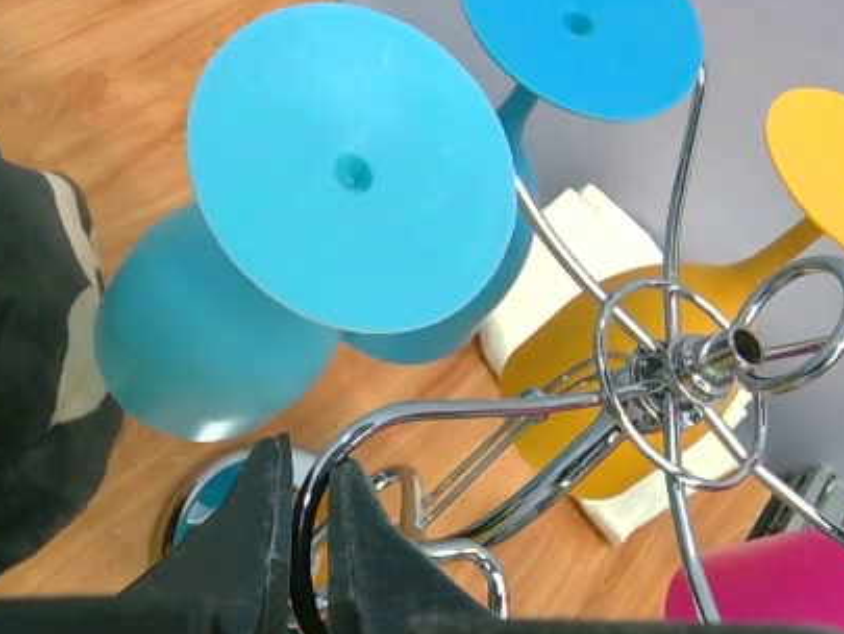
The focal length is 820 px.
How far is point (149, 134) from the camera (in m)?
0.563
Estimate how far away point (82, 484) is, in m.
0.326
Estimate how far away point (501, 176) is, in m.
0.182
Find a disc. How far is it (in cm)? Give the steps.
Position in the image: (353, 161)
Endpoints: (226, 44), (477, 295)
Span in the image = √((477 − 226)² + (295 − 44)²) = 355 px
Actual span ≈ 7.4 cm
Depth = focal length × actual span ÷ span in the image = 820 × 7.4 ÷ 355 = 17.1 cm
